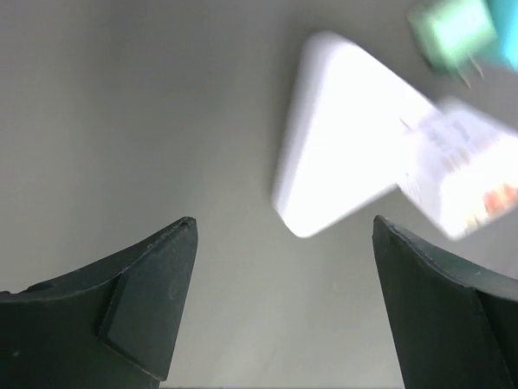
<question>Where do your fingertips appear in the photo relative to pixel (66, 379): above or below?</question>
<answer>In the photo, the fingertips are above pixel (66, 379).</answer>
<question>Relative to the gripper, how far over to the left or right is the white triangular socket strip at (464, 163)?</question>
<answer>About 10.2 centimetres to the right, I think.</answer>
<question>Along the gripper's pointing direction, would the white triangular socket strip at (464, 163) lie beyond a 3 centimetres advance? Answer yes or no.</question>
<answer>Yes</answer>
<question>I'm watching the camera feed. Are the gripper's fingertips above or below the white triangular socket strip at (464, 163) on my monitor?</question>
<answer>The gripper's fingertips appear below the white triangular socket strip at (464, 163) in the 2D image.</answer>
